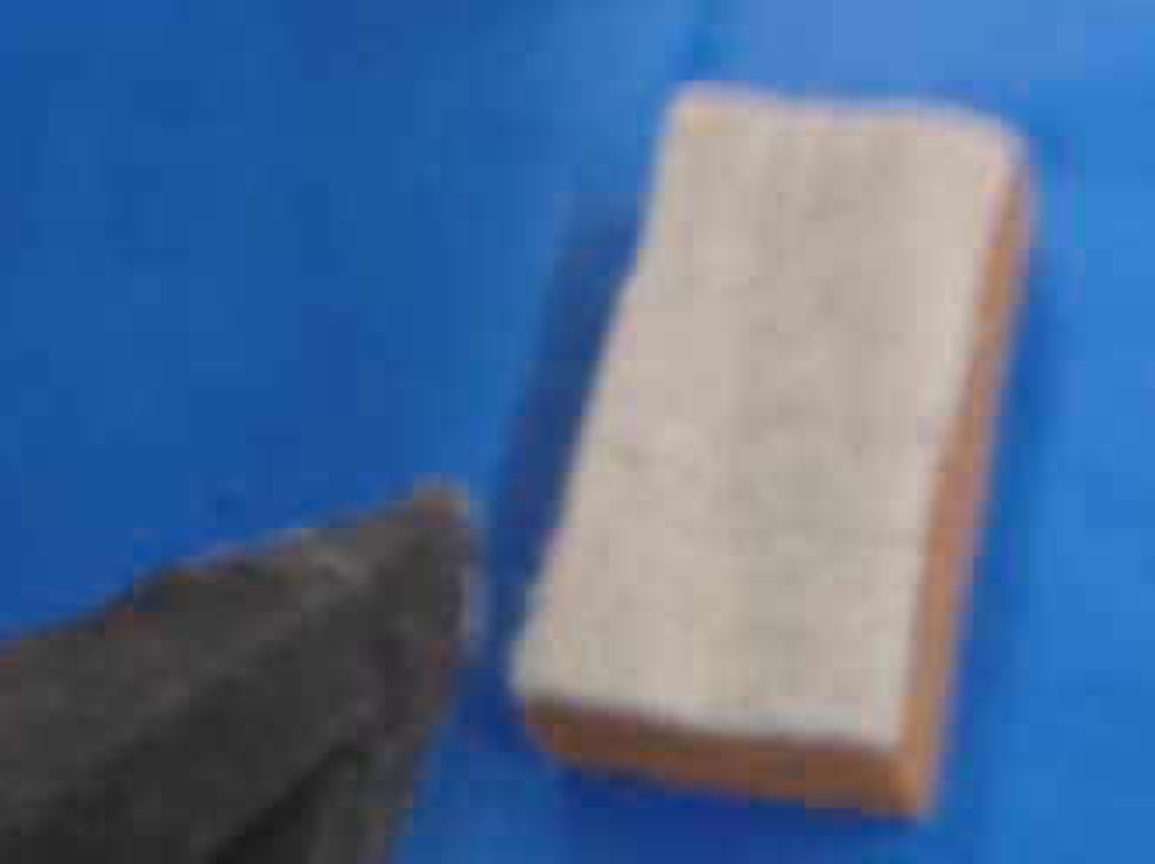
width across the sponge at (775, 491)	6.1 cm.
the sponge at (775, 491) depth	31.1 cm.
